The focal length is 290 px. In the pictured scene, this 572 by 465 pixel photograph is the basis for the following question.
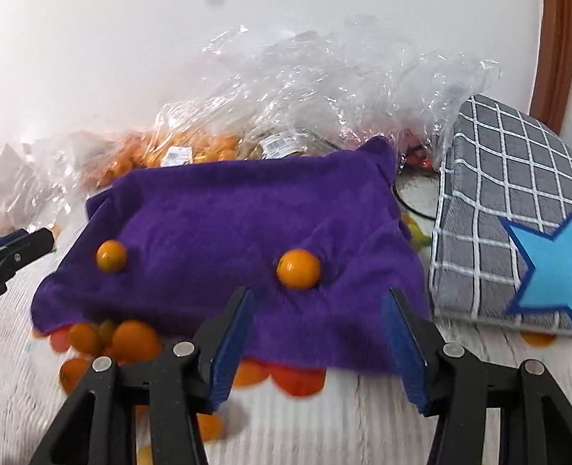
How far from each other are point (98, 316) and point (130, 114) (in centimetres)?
41.3

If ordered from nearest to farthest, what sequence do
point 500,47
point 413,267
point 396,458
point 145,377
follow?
point 145,377 → point 396,458 → point 413,267 → point 500,47

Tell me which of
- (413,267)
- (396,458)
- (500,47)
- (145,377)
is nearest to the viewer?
(145,377)

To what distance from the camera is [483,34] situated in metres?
0.312

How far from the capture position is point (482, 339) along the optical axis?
0.173 m

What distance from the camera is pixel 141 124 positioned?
0.480 m

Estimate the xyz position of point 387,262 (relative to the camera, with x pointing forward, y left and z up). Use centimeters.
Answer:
(20.0, -7.3, -2.3)

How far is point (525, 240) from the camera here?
205 mm

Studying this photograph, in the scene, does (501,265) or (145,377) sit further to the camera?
(501,265)

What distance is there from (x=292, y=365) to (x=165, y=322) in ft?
0.324

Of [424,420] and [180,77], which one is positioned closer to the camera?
[424,420]

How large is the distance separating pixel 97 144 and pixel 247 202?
0.309 meters

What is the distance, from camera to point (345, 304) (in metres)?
0.203

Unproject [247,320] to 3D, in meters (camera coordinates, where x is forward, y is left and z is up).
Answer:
(0.102, 0.015, -0.032)

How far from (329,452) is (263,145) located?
0.338m

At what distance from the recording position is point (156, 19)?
0.354 m

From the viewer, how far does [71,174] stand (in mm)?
372

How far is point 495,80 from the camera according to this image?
273 mm

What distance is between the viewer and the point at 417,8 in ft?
1.025

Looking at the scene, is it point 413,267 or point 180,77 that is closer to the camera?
point 413,267

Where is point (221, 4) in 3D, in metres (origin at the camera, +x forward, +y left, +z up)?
(0.340, 0.113, 0.351)

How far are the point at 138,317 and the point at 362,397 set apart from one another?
175 mm

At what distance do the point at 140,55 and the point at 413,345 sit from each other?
558 mm
